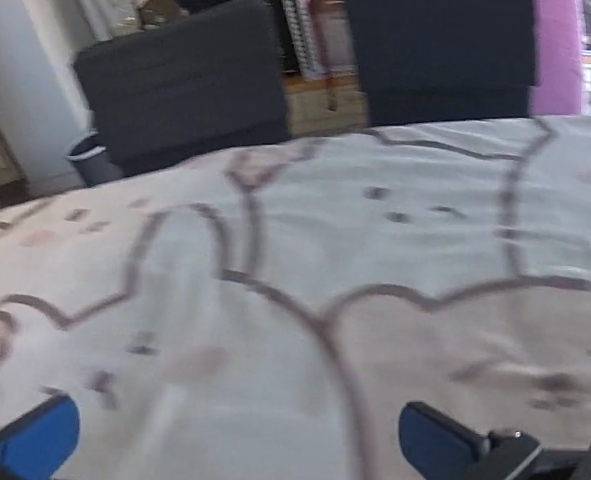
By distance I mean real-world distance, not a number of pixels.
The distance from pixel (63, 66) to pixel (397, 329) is 218.5 centimetres.
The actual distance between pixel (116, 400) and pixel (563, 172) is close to 46.1 centimetres.
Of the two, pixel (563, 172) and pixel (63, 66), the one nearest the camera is pixel (563, 172).
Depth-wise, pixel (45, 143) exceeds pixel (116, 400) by 183.2 centimetres.
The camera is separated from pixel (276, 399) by 32.0 centimetres.
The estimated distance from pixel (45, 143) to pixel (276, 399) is 228.1 centimetres.
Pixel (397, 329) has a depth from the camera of 34.8 centimetres.
